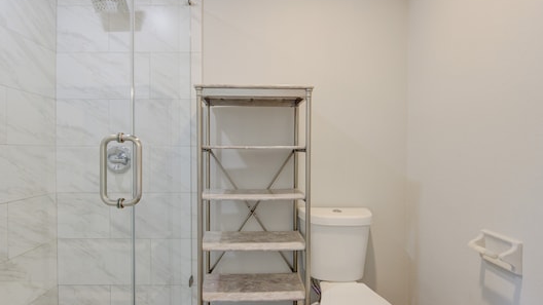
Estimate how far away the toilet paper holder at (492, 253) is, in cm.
106.2
